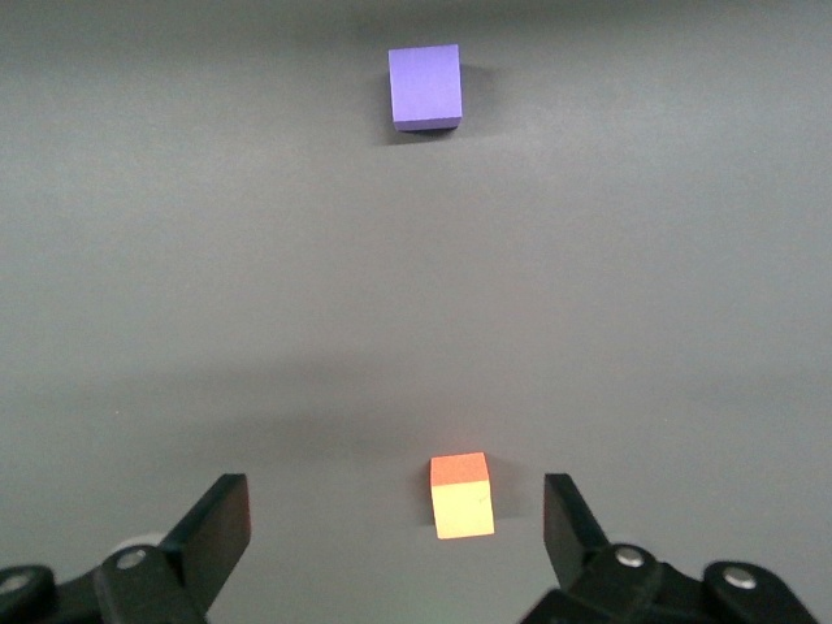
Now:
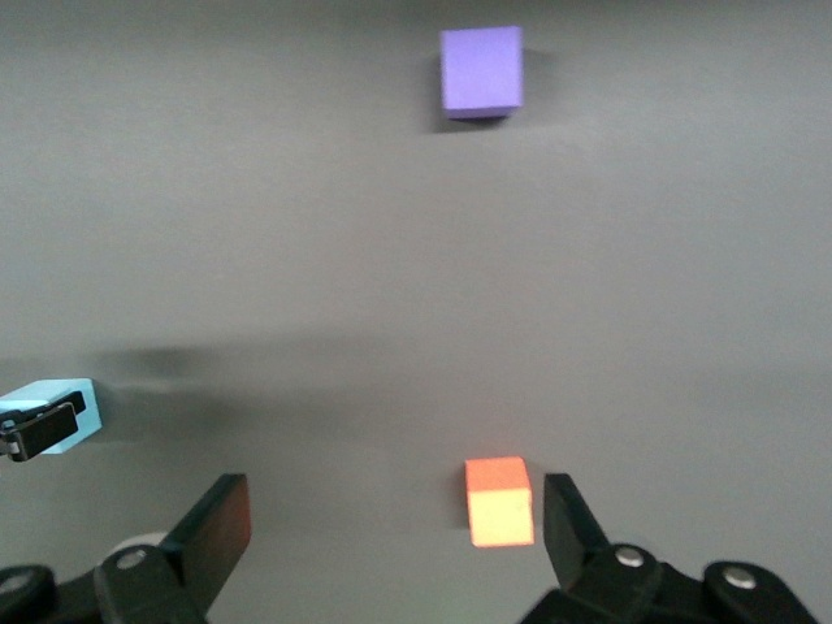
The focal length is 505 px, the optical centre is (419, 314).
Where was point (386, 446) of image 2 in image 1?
[352, 445]
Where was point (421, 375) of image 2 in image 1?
[383, 375]
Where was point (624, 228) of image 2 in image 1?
[568, 229]
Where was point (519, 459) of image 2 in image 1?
[480, 454]
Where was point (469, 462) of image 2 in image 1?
[434, 459]
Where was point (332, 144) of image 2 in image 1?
[290, 157]
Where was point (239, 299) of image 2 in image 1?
[206, 307]
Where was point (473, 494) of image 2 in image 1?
[436, 489]
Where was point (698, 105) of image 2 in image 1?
[630, 114]
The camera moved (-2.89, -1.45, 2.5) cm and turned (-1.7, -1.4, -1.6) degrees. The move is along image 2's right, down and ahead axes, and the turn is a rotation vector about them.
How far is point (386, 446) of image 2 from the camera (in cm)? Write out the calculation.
Match in image 1: (352, 445)
Lens distortion: small
With the camera's turn undone = (352, 445) rotated by (1.7, 1.4, 1.6) degrees = (362, 427)
Shift in x = 362 - 386 = -24 px
Pixels from centre = 362 - 419 = -57 px
Depth = (focal length * move right - pixels from centre * move ahead) / shift = (505 * (-2.89) - (-57) * 2.5) / (-24) = (-1459.45 - (-142.5)) / (-24) = -1316.95 / (-24) = 54.9 cm
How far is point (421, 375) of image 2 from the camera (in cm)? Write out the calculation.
Match in image 1: (383, 375)
Lens distortion: small
With the camera's turn undone = (383, 375) rotated by (1.7, 1.4, 1.6) degrees = (394, 359)
Shift in x = 394 - 421 = -27 px
Pixels from centre = 394 - 419 = -25 px
Depth = (focal length * move right - pixels from centre * move ahead) / shift = (505 * (-2.89) - (-25) * 2.5) / (-27) = (-1459.45 - (-62.5)) / (-27) = -1396.95 / (-27) = 51.7 cm
